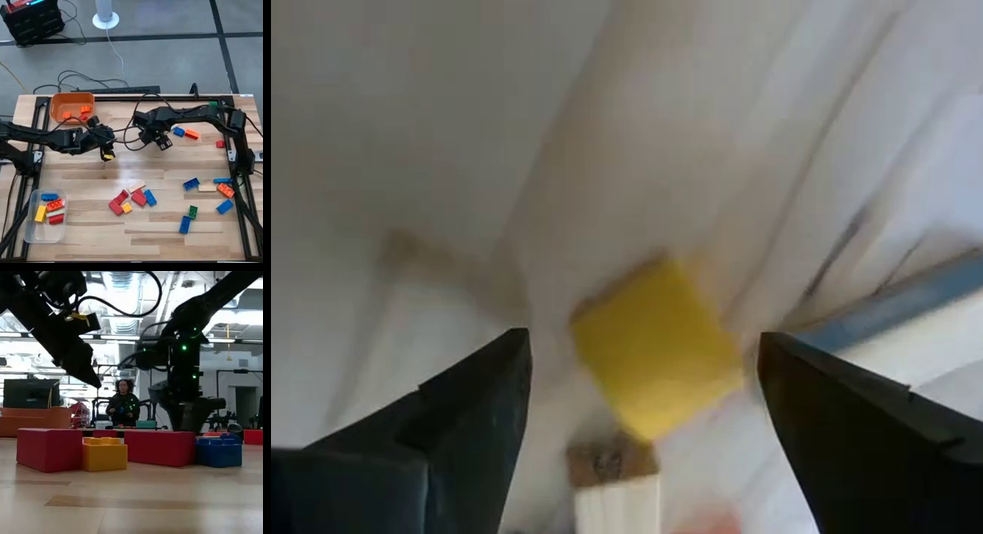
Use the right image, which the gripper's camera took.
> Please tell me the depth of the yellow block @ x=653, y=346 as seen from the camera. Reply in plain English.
Somewhere near 105 millimeters.
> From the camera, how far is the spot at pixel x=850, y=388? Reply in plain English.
About 77 millimeters.
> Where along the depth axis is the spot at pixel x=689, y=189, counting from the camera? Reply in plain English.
107 millimeters from the camera.
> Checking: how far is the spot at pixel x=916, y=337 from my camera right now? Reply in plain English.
126 millimeters from the camera.
